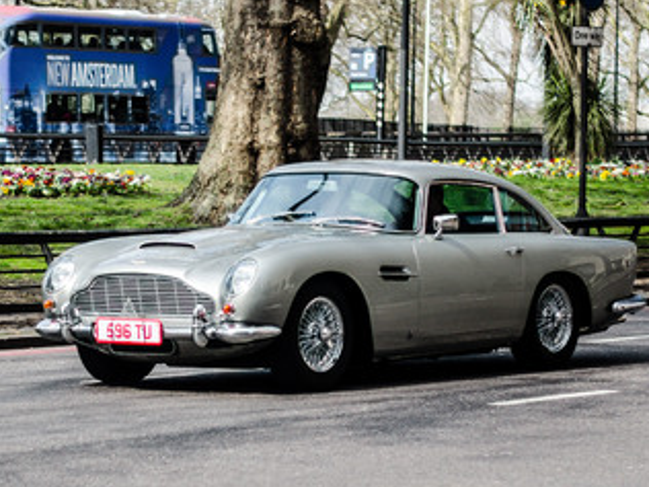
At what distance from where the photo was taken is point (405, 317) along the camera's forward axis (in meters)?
12.6

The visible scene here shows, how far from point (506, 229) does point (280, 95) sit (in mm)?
9207

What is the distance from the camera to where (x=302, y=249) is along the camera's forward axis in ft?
39.3

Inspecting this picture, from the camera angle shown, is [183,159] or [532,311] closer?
[532,311]

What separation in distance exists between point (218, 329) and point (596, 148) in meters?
29.0

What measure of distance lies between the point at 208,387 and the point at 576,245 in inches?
122

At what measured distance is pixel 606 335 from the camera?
56.3 ft

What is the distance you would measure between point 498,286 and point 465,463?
4449 mm

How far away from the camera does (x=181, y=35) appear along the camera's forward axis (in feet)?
175

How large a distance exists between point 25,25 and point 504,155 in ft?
46.6

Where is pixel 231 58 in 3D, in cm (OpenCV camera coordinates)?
(-108, -215, 2293)

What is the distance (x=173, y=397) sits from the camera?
39.7 ft

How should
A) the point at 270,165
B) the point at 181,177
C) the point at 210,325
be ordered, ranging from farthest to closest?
the point at 181,177 → the point at 270,165 → the point at 210,325

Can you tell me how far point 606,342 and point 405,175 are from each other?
3.91 metres

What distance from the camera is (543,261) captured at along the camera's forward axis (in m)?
13.9

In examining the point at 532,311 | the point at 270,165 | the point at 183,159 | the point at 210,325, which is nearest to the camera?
the point at 210,325

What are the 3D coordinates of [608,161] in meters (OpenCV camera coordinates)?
(5.73, -1.65, 40.12)

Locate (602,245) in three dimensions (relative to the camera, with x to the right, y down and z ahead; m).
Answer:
(2.04, 0.02, 14.62)

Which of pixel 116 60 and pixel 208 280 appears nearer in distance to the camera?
pixel 208 280

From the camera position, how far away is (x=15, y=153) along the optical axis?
45531mm

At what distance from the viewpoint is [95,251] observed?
1275 cm

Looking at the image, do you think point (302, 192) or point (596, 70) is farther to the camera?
point (596, 70)

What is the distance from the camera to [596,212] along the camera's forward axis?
31751 mm
